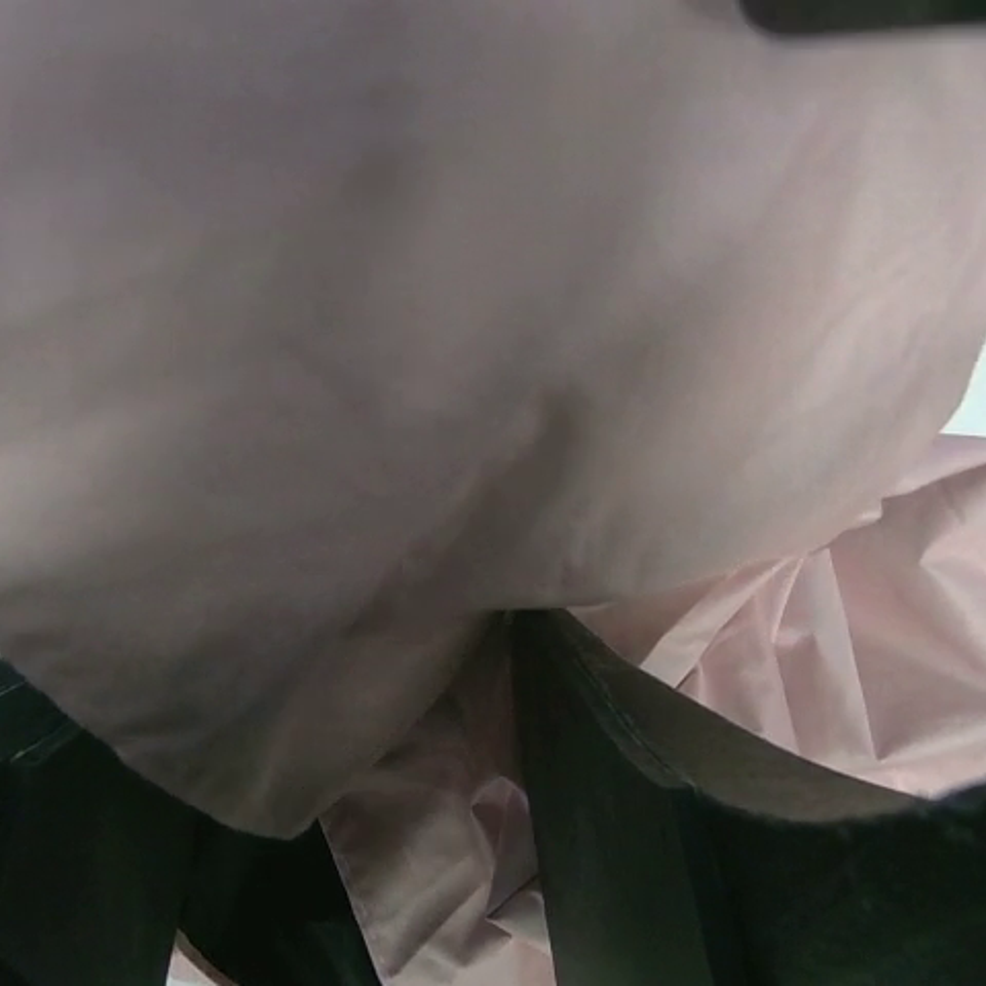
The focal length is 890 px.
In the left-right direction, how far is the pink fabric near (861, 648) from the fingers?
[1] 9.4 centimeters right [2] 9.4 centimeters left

[1] 9.4 centimeters right

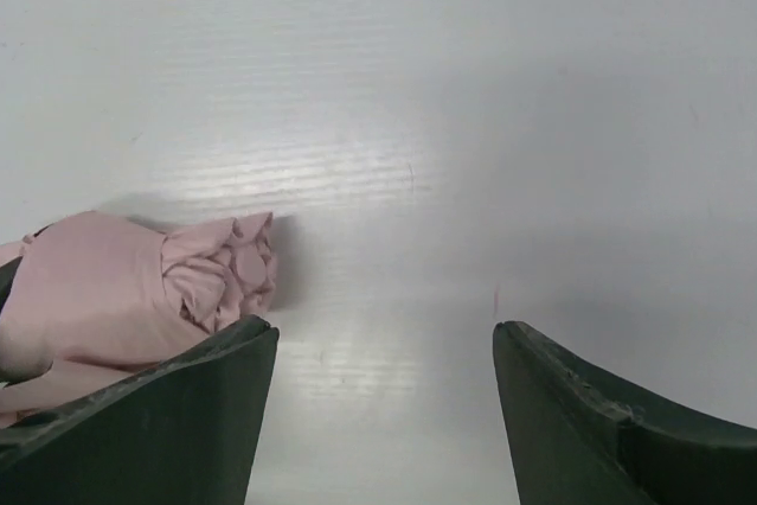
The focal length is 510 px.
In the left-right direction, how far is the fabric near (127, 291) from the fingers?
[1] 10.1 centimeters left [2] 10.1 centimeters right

[1] 10.1 centimeters left

